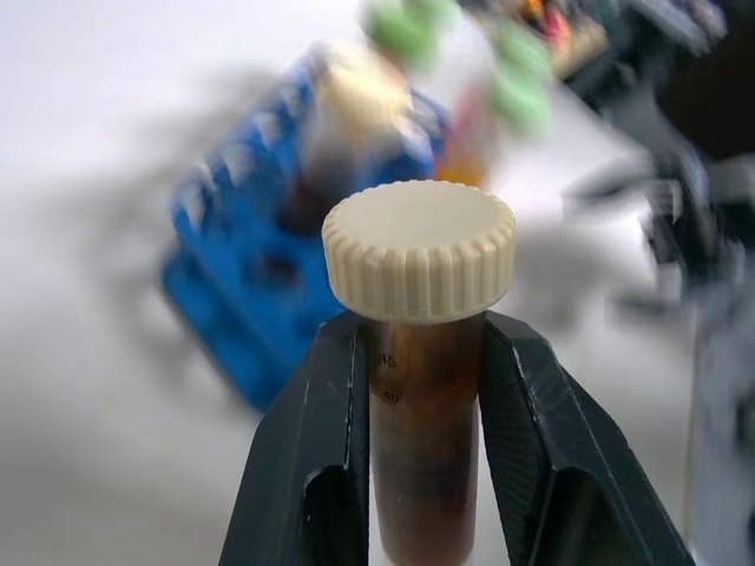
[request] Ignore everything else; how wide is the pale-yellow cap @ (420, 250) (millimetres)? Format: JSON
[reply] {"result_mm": 30}
